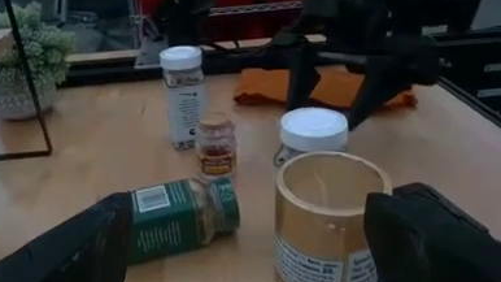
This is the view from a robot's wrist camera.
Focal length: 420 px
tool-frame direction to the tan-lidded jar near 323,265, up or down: Down.
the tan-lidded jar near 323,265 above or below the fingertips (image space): Below.
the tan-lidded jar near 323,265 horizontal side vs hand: Right.
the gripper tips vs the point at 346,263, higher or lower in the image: Higher.
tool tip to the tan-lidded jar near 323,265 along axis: 76 millimetres.
